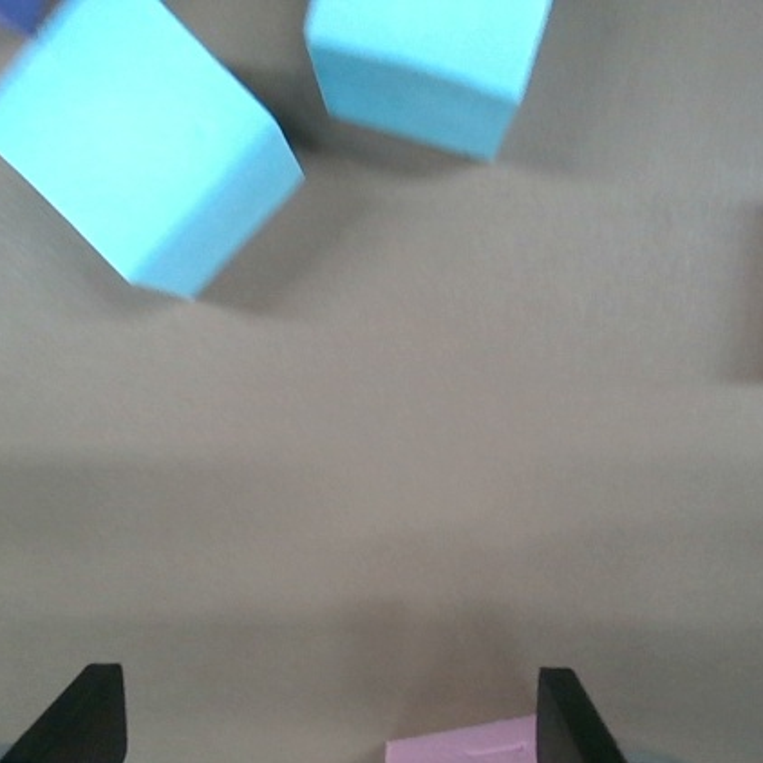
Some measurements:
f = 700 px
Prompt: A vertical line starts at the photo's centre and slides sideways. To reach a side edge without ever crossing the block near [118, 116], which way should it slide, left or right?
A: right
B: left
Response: A

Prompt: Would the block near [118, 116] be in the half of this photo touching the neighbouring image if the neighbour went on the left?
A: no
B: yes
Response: B

